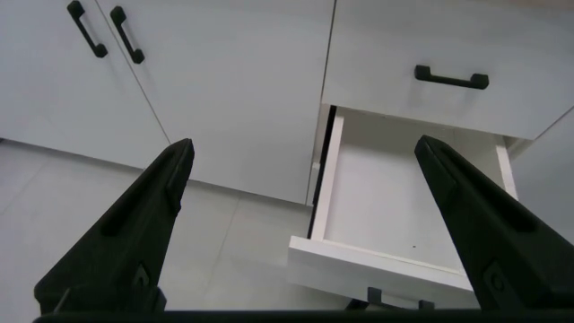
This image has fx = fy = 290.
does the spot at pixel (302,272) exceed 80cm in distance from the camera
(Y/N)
N.
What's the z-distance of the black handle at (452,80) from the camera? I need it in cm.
43.5cm.
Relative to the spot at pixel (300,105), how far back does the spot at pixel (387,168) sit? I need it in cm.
10.9cm.
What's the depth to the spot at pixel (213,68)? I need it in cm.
54.9cm.
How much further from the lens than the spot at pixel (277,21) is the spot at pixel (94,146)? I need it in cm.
47.1cm.
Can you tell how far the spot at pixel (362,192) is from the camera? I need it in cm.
64.7cm.
